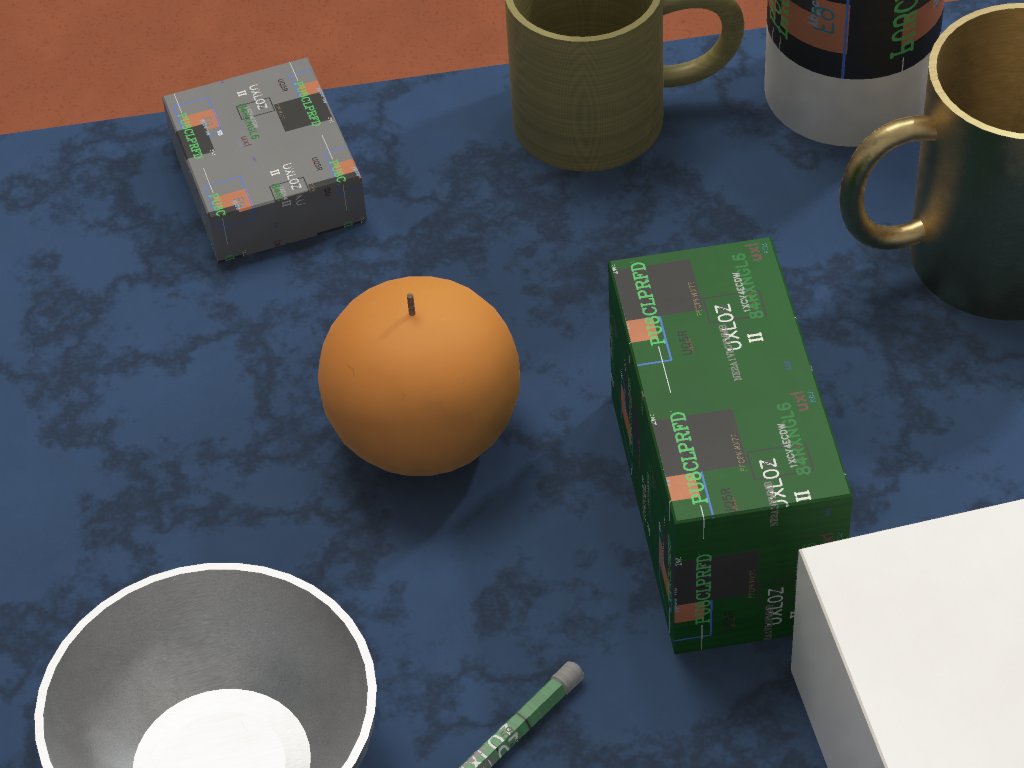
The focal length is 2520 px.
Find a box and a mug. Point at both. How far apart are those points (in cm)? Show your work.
Box: at (722, 438), depth: about 90.3 cm
Mug: at (600, 76), depth: about 106.7 cm
Gap across the image: about 15.4 cm
Depth gap = 106.7 - 90.3 = 16.4 cm
Straight-line distance = sqrt(gap across the image^2 + depth gap^2) = sqrt(15.4^2 + 16.4^2) = 22.5 cm
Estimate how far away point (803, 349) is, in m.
0.928
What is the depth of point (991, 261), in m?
1.018
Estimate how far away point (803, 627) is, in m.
0.897
